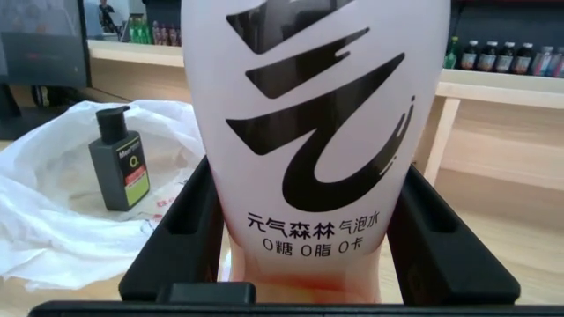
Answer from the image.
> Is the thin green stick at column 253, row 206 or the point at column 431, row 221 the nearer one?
Thin green stick not found.
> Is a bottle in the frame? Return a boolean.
True
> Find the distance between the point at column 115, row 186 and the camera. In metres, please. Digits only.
0.378
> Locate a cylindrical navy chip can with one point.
Not in frame.
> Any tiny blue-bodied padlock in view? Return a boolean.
False
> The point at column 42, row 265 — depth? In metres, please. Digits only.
0.277
